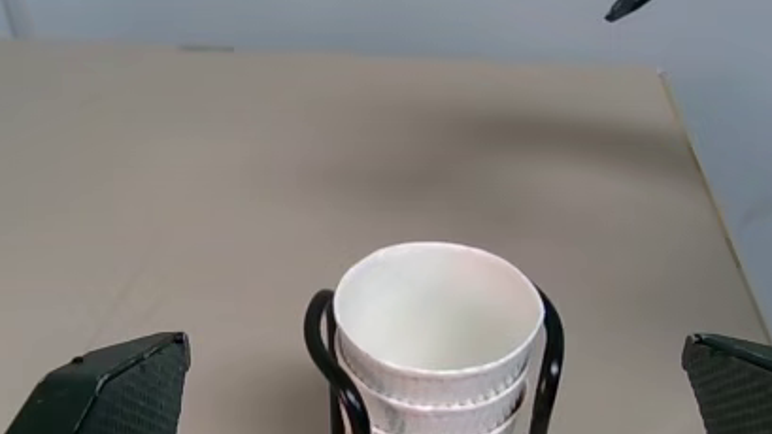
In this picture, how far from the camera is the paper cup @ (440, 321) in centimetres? approx. 28.9 cm
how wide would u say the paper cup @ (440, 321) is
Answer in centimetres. approx. 7.1 cm
